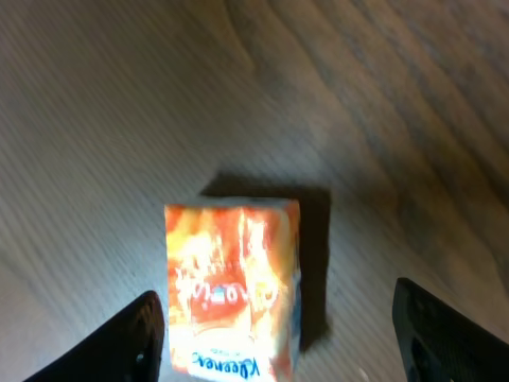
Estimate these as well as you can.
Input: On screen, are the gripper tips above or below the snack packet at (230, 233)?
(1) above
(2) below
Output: (2) below
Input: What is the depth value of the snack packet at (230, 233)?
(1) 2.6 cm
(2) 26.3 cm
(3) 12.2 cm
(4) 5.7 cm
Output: (3) 12.2 cm
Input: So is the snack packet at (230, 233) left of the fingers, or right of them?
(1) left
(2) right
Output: (1) left
